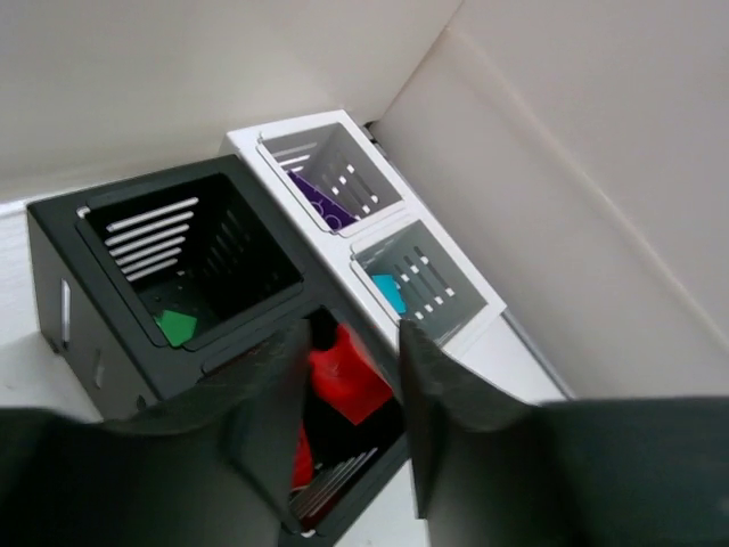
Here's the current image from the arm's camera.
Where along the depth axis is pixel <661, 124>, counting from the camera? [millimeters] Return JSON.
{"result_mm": 404}
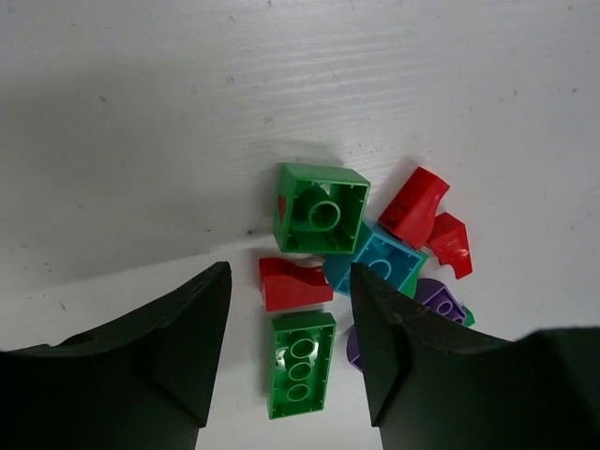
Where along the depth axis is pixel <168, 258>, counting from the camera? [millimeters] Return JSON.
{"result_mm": 157}
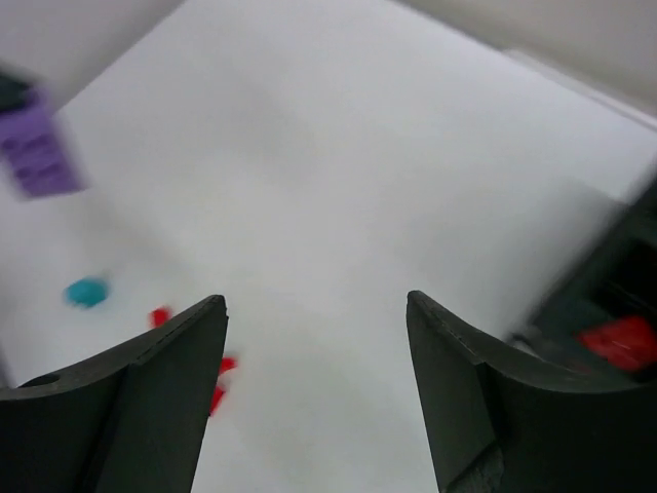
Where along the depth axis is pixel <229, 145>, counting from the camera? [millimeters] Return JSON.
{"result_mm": 532}
